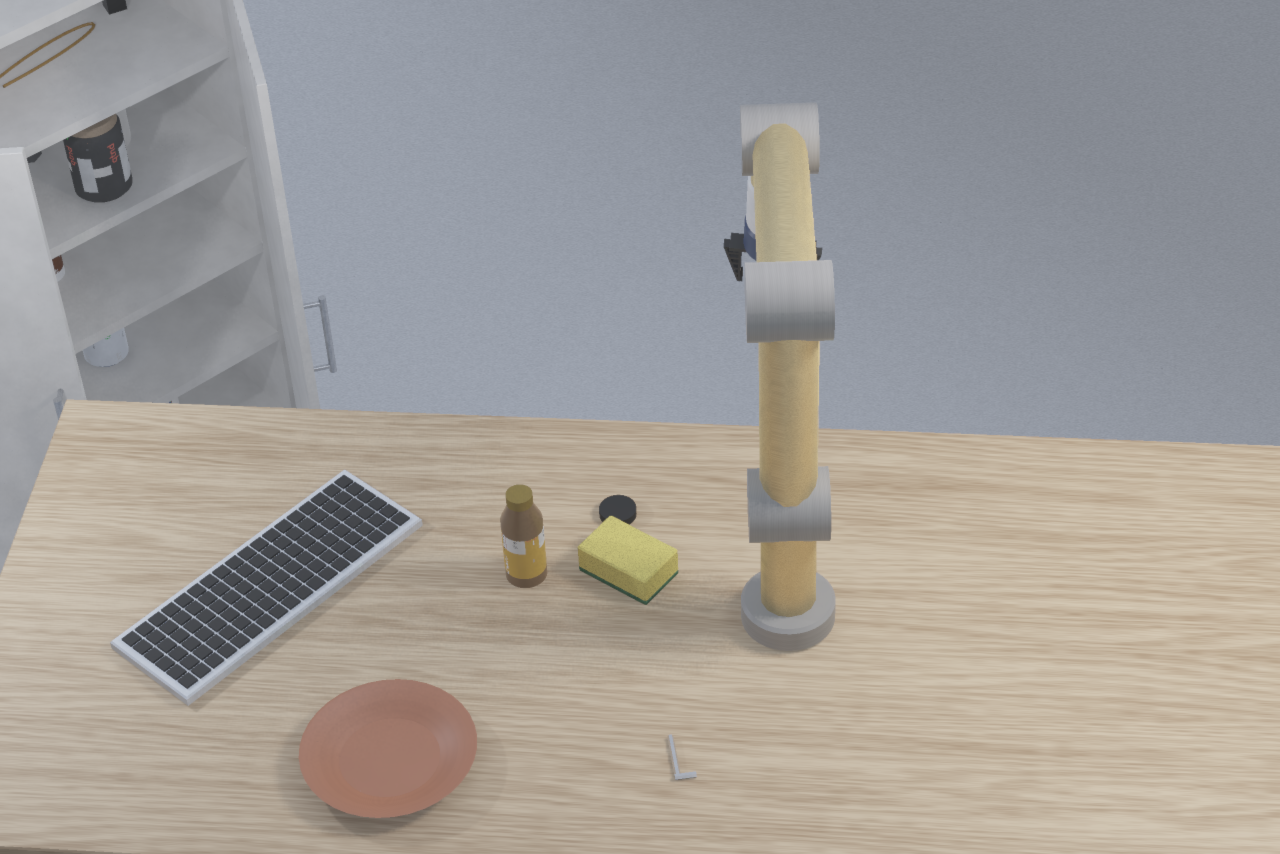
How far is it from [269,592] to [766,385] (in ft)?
2.164

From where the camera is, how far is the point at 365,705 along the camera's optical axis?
2.771 meters

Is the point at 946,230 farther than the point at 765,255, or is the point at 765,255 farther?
the point at 946,230

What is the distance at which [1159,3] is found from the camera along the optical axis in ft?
16.809

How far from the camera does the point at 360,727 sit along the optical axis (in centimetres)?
275.9

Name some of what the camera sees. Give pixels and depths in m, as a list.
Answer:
- bottle [523, 538]: 2.851 m
- cap [618, 508]: 2.978 m

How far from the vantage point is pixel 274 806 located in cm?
269.1

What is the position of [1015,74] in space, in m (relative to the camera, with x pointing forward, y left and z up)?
(4.966, -0.725, 0.681)

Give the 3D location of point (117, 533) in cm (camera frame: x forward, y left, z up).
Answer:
(299.3, 60.8, -12.4)

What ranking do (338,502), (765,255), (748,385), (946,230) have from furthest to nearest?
(946,230), (748,385), (338,502), (765,255)

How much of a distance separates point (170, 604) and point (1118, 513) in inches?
42.68

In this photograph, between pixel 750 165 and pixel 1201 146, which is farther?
pixel 1201 146

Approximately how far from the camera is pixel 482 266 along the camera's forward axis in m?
4.600

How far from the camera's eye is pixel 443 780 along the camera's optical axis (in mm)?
2692

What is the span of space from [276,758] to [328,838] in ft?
0.414

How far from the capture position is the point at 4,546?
3797 mm

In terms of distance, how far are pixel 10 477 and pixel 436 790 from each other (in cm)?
127.4

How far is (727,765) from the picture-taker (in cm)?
270.9
